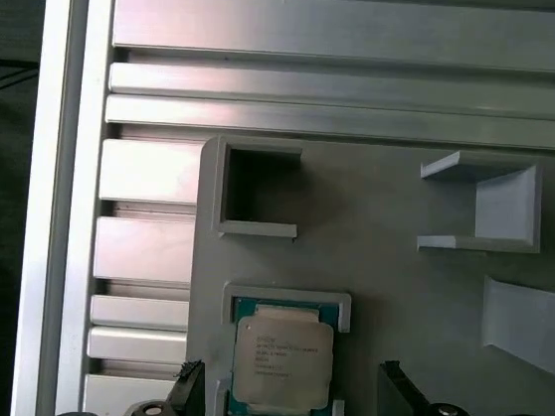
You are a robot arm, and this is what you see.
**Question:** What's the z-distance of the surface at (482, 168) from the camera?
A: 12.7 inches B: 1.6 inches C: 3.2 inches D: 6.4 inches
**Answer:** D

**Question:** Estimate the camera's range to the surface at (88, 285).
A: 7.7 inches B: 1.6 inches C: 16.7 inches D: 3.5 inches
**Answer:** A

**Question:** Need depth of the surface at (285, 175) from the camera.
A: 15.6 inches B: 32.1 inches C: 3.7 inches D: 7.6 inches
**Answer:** D

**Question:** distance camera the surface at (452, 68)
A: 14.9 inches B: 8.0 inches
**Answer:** B

